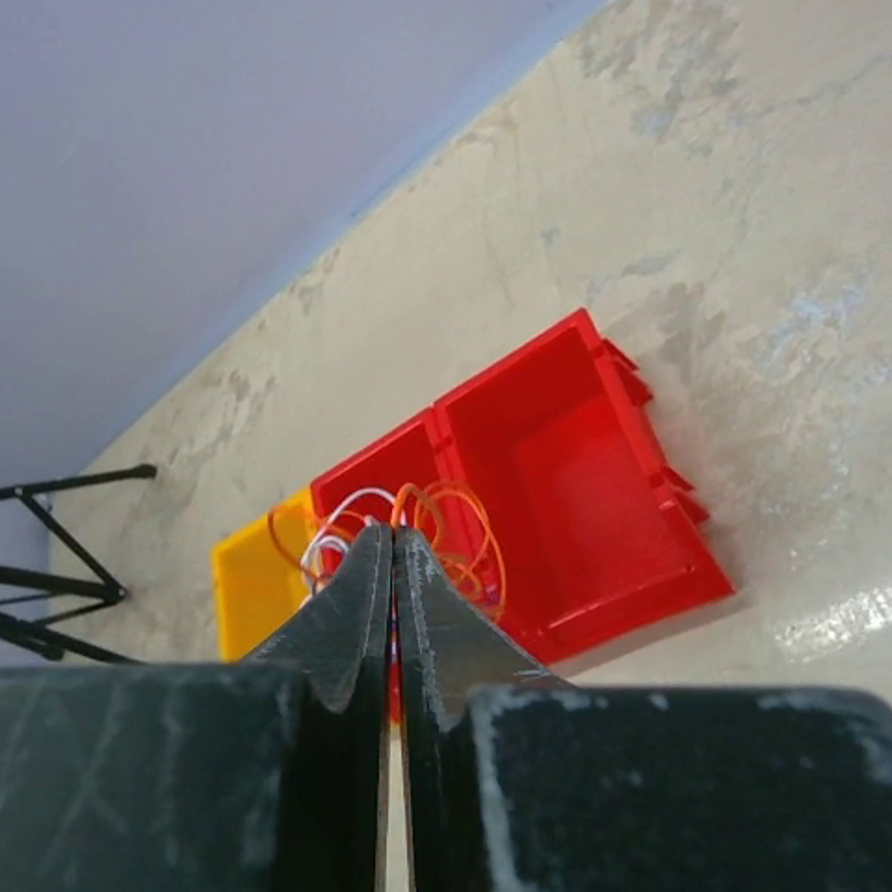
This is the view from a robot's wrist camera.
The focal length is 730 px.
From the camera's viewpoint, the closer of the yellow plastic bin at <261, 590> and the mid red bin at <549, 435> is the mid red bin.
The longest side of the mid red bin at <549, 435> is approximately 18.2 cm.
